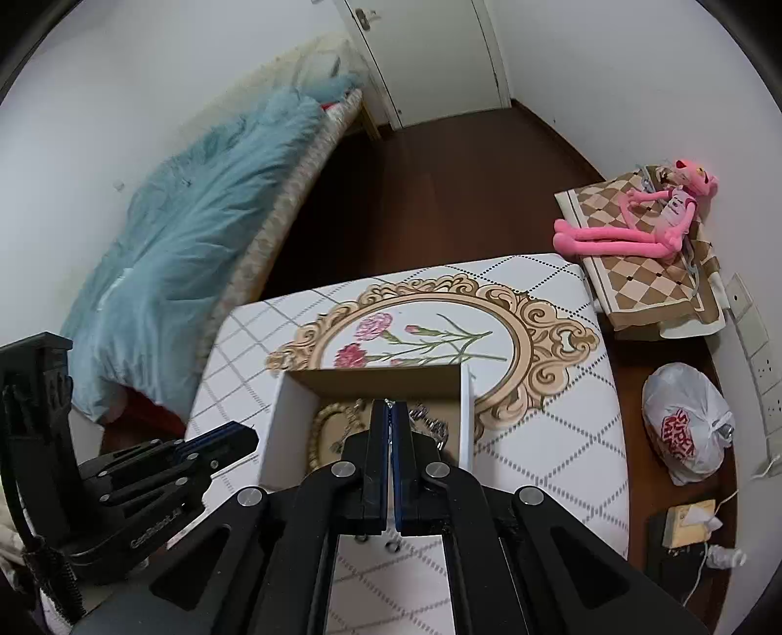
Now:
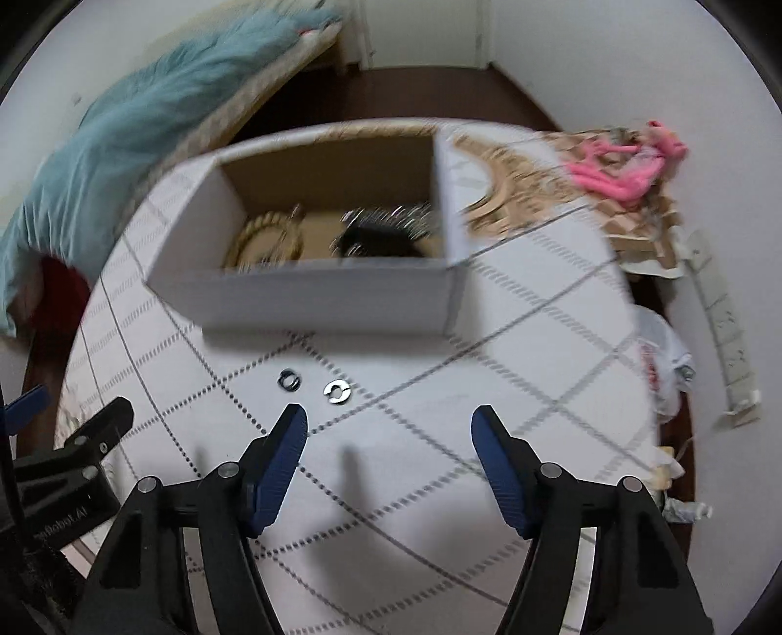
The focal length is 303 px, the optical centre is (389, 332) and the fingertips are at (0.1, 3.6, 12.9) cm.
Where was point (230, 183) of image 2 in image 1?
[303, 385]
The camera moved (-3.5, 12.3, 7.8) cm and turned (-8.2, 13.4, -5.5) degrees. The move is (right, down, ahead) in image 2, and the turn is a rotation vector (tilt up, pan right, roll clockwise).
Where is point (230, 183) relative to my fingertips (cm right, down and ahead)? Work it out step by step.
In image 1: (303, 385)
Lens distortion: too large to triangulate
Depth: about 20.3 cm
Right of the camera: about -13.2 cm
Down from the camera: about -12.3 cm
Offset = (right, down, depth) - fingertips = (-13.2, -12.3, 20.3) - (0.1, 3.6, 12.9) = (-13.3, -15.9, 7.4) cm
Would closing now pinch that exact spot? no
